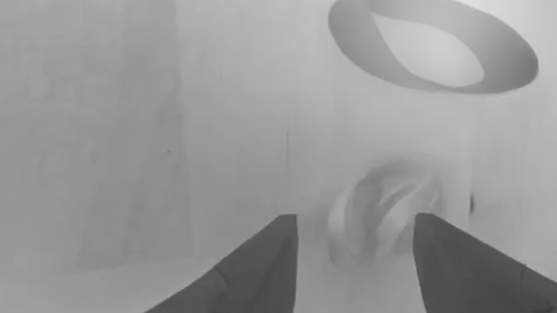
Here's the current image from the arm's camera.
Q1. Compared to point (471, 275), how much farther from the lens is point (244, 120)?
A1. Approximately 3.4cm.

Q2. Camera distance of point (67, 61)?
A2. Its depth is about 9.2cm.

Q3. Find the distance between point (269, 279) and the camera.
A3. Roughly 7.1cm from the viewpoint.

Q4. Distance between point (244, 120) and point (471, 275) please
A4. They're about 6.2cm apart.

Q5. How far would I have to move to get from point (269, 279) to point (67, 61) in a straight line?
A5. Close to 6.2cm.

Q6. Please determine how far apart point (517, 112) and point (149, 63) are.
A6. I'd say 11.3cm.

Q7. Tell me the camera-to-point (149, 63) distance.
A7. Approximately 9.7cm.

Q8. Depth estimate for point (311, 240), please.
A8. Maybe 11.7cm.

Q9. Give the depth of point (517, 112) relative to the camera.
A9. Somewhere near 13.2cm.

